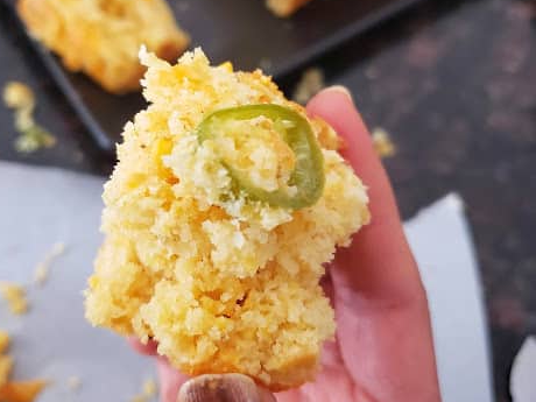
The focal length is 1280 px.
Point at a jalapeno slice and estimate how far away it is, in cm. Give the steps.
Pixel: (295, 141)
Endpoints: (217, 110), (322, 192)
Apparent size = √((322 - 217)² + (192 - 110)²) = 133 px
True size ≈ 2.2 cm
Depth = focal length × true size / apparent size = 1280 × 2.2 / 133 = 21.2 cm
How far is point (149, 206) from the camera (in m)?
0.215
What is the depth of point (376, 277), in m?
0.264
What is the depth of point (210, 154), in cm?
20.6
